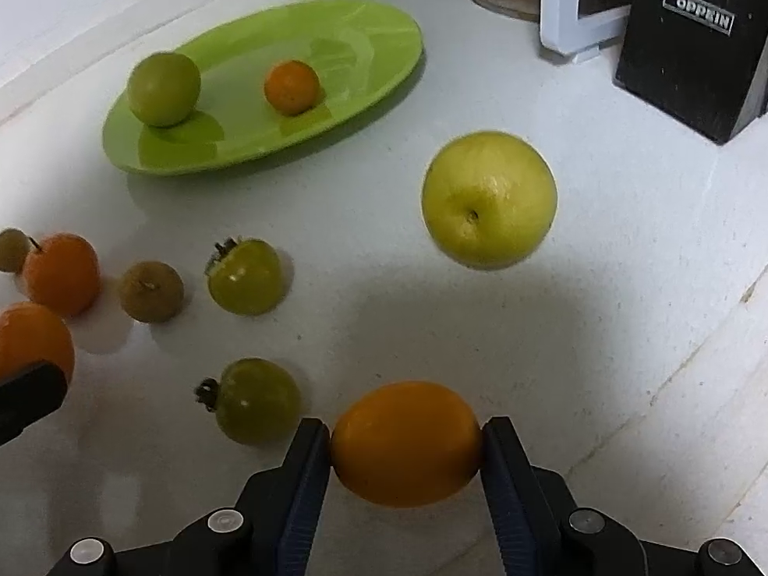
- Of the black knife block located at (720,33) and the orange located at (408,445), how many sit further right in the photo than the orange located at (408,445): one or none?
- one
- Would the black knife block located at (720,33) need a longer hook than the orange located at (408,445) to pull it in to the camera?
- yes
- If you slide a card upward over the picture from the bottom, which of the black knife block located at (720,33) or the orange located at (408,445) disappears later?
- the black knife block
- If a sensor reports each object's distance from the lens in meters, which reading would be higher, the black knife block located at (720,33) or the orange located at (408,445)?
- the black knife block
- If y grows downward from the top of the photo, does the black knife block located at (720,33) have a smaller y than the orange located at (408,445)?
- yes
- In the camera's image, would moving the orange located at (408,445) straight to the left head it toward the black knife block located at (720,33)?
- no
